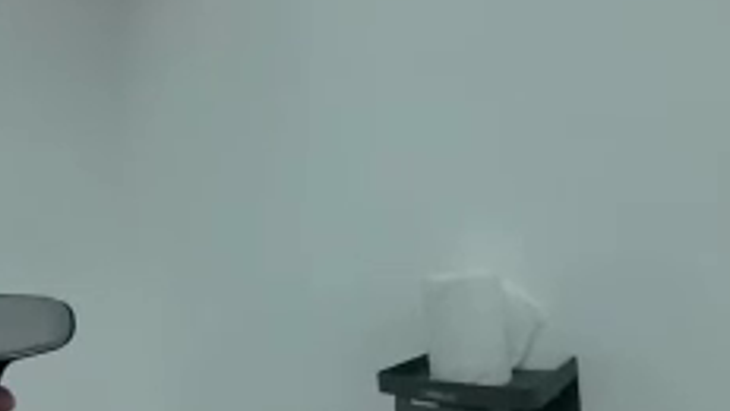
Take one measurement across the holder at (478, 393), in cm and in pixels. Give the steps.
Real size ≈ 18.8 cm
Opposite edges: (392, 397), (579, 401)
Size in pixels = √((579 − 392)² + (401 − 397)²) = 187 px
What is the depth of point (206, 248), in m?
0.847
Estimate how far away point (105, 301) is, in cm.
105.7
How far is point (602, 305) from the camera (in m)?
0.440
